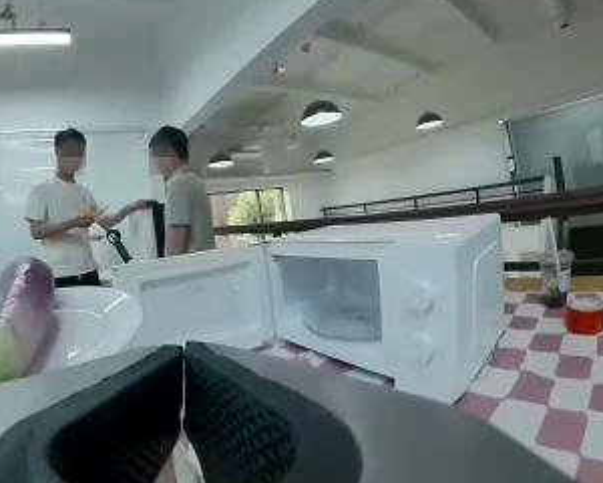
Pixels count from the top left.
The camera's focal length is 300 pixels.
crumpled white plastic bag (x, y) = crumpled white plastic bag not visible
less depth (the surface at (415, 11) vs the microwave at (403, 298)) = the microwave at (403, 298)
